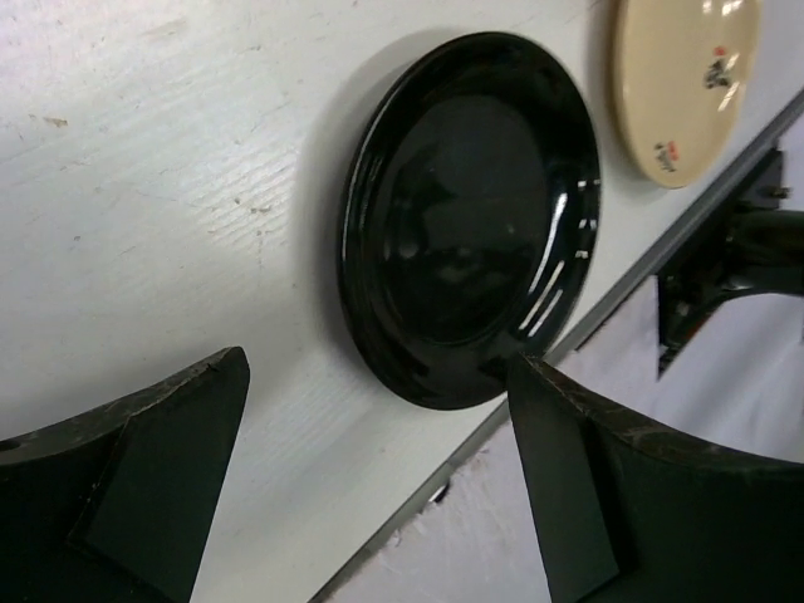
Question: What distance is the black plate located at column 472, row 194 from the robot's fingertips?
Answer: 9.0 centimeters

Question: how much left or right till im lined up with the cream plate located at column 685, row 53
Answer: 17.8 centimeters to the right

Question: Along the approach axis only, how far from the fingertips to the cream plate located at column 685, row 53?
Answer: 22.0 centimeters

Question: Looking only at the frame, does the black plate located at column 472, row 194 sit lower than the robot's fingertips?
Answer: no

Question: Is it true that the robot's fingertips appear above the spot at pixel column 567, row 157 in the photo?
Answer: no

